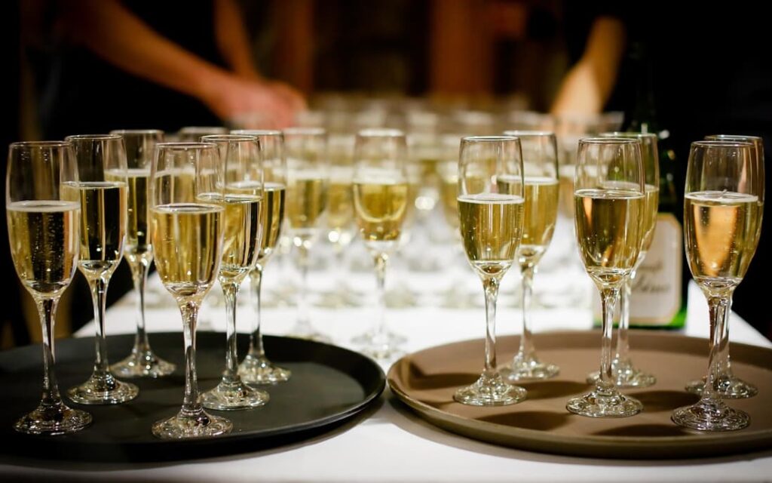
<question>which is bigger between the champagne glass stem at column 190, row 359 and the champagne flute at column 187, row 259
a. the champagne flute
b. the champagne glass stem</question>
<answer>a. the champagne flute</answer>
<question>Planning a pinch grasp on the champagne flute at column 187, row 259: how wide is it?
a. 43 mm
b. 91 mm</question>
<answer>a. 43 mm</answer>
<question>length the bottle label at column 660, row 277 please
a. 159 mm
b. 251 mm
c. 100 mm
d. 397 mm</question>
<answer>c. 100 mm</answer>
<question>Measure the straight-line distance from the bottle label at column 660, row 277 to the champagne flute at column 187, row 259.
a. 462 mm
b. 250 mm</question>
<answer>a. 462 mm</answer>
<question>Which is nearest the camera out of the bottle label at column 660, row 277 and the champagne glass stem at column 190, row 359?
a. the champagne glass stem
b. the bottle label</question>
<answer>a. the champagne glass stem</answer>
